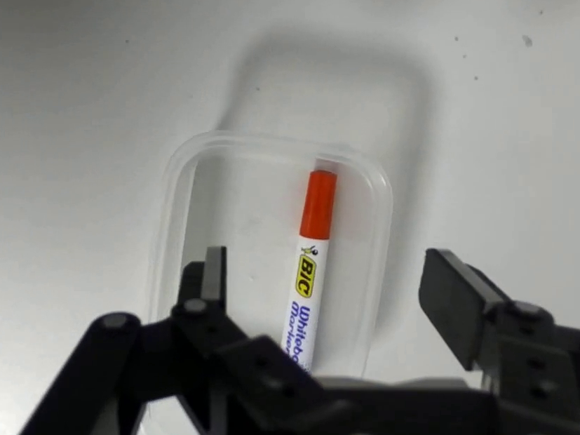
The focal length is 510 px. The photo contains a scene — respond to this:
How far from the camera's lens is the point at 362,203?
29.9 cm

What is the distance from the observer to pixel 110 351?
103 millimetres

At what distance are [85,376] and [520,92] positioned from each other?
284 mm

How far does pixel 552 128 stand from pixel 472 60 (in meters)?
0.063

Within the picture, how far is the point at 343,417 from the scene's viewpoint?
8.4 centimetres

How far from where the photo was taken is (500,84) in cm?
29.9

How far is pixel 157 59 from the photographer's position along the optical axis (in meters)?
0.265

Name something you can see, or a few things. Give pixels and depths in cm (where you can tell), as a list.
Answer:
- marker [311,270]: 28.5 cm
- clear bowl [247,215]

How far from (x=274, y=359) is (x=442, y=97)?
0.767 ft

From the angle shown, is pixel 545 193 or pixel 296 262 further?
pixel 545 193

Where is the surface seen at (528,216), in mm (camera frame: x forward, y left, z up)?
(318, -139, 1)

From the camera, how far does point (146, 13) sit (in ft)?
0.854

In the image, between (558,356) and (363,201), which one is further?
(363,201)

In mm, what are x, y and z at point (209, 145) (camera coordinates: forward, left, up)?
(278, 44, 39)

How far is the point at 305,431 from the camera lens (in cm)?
8.0

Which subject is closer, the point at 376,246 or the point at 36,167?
the point at 36,167

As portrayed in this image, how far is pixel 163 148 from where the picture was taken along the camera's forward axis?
275 millimetres

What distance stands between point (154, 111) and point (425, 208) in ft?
0.534
